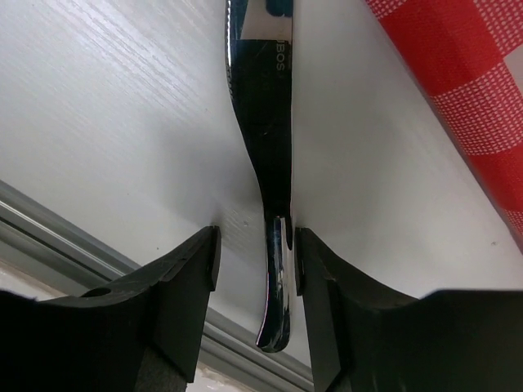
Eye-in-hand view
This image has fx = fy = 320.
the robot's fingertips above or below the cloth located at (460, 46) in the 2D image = Below.
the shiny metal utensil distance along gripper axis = 2 centimeters.
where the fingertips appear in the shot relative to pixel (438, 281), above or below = Above.
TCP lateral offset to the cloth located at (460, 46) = Right: 6 centimeters.
